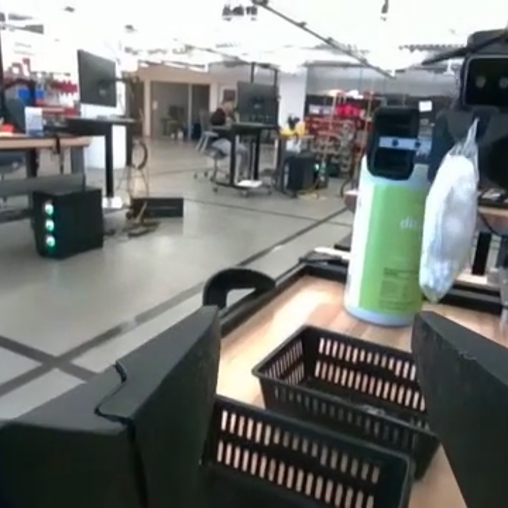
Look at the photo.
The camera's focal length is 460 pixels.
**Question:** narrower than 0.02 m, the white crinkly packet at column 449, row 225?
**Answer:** no

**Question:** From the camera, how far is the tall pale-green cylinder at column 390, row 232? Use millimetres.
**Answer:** 577 mm

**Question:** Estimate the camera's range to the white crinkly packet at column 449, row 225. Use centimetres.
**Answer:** 28.3 cm

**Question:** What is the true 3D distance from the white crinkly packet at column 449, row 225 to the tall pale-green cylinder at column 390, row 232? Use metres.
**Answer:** 0.297 m

